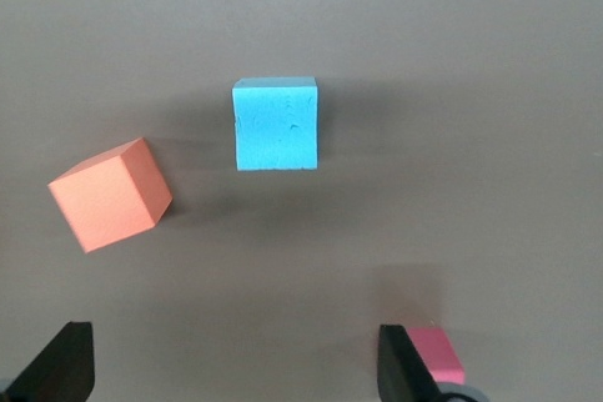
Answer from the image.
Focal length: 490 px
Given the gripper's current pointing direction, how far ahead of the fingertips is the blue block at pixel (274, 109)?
17.8cm

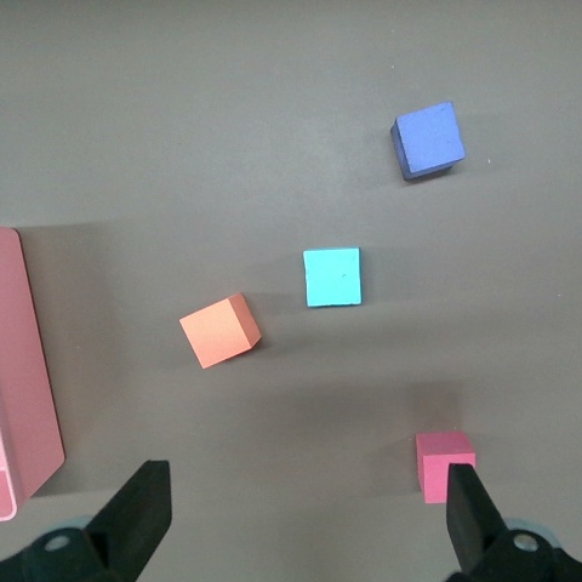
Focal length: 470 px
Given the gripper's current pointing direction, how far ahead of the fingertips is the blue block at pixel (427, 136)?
33.1cm

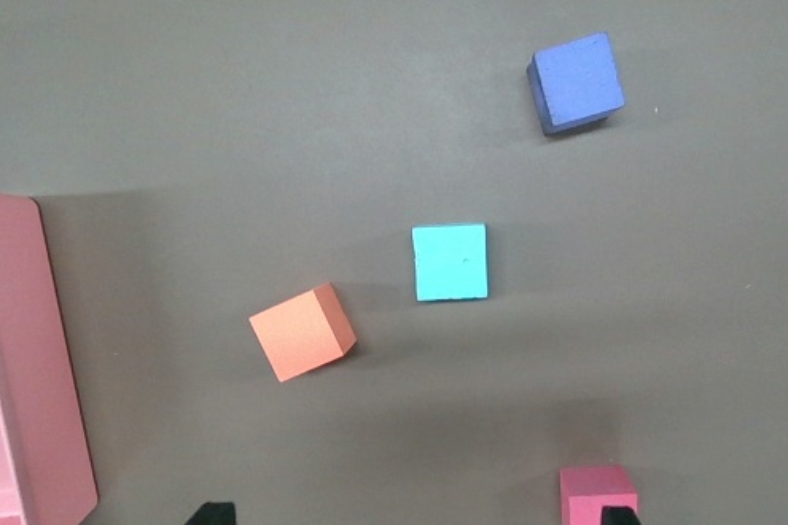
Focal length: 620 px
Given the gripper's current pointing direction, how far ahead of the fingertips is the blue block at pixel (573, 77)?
33.1cm

